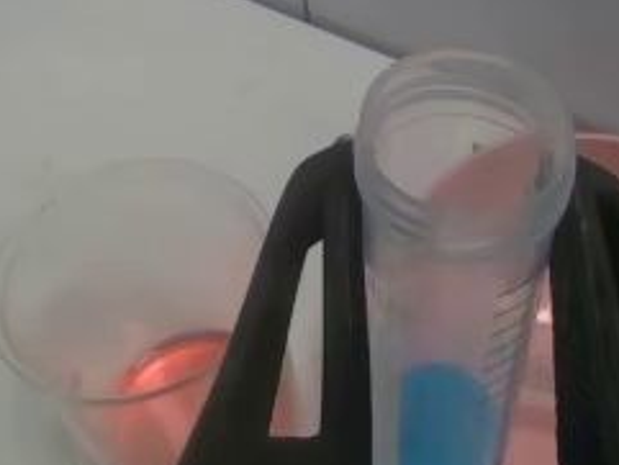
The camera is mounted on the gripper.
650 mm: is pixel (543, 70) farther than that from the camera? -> no
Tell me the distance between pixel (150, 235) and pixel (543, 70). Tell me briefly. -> Around 193 mm, point to point.
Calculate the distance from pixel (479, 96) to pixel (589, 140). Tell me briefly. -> About 186 mm, straight-line.
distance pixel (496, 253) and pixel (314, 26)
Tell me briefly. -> Straight line: 361 mm.
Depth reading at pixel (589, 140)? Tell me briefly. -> 292 mm from the camera.
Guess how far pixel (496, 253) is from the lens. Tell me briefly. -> Approximately 109 mm.
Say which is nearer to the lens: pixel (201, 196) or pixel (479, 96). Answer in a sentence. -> Pixel (479, 96) is the nearer one.
